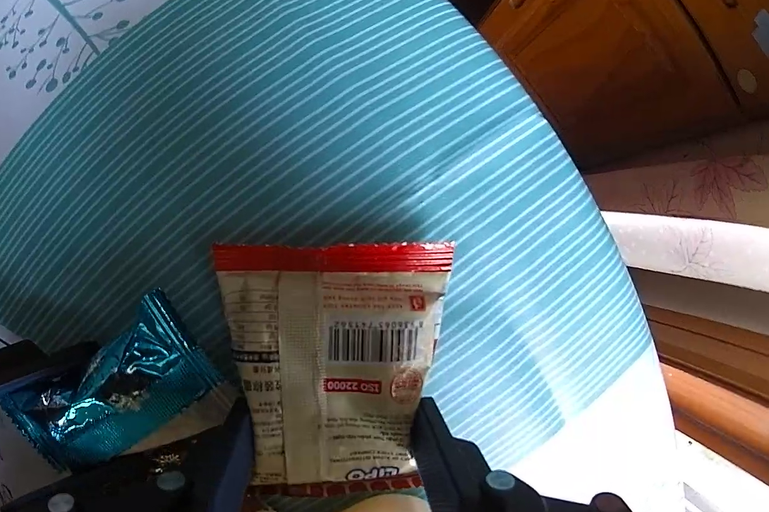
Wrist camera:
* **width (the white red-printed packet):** 5.6 centimetres
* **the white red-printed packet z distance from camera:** 10.6 centimetres
